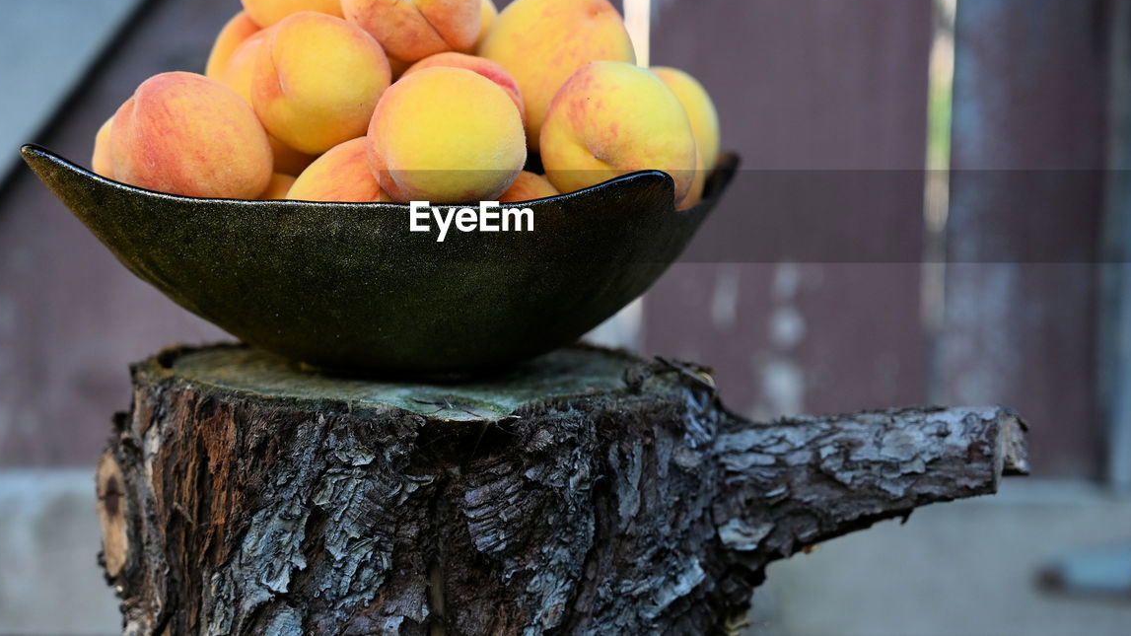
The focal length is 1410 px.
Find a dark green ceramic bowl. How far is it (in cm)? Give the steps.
Location: (389, 266)
Opposite edges: (51, 191), (653, 277)
Span in the image = sqrt((653 - 51)^2 + (277 - 191)^2) = 608 px
Physical span: about 25.1 cm
Depth = focal length * physical span / span in the image = 1410 * 25.1 / 608 = 58.2 cm
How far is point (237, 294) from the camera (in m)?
0.59
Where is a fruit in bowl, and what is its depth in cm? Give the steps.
Location: (401, 161)
Opposite edges: (28, 161), (735, 161)
Span in the image = 735 - 28 = 707 px
Physical span: about 29.7 cm
Depth = focal length * physical span / span in the image = 1410 * 29.7 / 707 = 59.2 cm
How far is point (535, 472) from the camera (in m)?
0.59
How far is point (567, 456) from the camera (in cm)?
59.6
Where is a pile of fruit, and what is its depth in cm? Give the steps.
Location: (405, 84)
Opposite edges: (148, 79), (703, 89)
Span in the image = sqrt((703 - 148)^2 + (89 - 79)^2) = 555 px
Physical span: about 23.7 cm
Depth = focal length * physical span / span in the image = 1410 * 23.7 / 555 = 60.2 cm
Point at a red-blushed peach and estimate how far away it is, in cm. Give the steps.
Location: (190, 139)
Opposite edges: (113, 119), (270, 161)
Span in the image = sqrt((270 - 113)^2 + (161 - 119)^2) = 163 px
Physical span: about 6.7 cm
Depth = focal length * physical span / span in the image = 1410 * 6.7 / 163 = 58.0 cm
